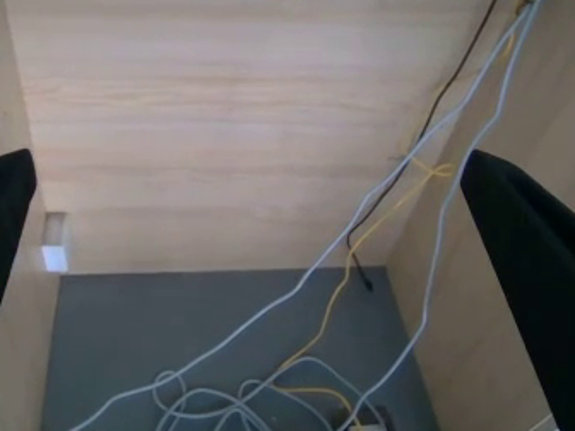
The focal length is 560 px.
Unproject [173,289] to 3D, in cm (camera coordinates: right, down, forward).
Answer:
(-24.7, 16.9, 126.2)

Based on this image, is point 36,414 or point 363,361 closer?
point 36,414

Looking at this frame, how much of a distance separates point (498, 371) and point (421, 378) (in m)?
0.26

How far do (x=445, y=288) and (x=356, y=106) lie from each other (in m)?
0.39

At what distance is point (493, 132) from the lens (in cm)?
99.2

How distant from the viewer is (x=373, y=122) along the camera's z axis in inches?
41.56

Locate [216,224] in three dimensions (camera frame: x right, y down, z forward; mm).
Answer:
(-143, 23, 1187)

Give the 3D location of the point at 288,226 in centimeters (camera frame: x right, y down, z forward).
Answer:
(0.5, 2.7, 123.9)

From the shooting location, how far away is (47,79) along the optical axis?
841 millimetres

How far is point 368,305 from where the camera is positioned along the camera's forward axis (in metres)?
1.33

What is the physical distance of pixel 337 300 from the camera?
4.331 ft

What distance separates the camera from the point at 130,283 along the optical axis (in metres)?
1.25

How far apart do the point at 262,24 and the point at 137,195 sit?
41.6cm

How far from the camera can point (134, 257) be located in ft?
3.98

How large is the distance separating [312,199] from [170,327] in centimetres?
40.4

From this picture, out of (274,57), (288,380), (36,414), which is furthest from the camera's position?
(288,380)

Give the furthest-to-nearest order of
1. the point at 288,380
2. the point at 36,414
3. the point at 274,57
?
the point at 288,380 > the point at 36,414 > the point at 274,57

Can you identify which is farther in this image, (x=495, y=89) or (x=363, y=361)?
(x=363, y=361)

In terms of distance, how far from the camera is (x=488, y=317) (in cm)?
103.4

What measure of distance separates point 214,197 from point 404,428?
1.928 ft

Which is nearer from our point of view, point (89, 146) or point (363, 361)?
point (89, 146)

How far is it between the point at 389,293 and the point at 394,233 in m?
0.15

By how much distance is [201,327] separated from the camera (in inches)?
48.13
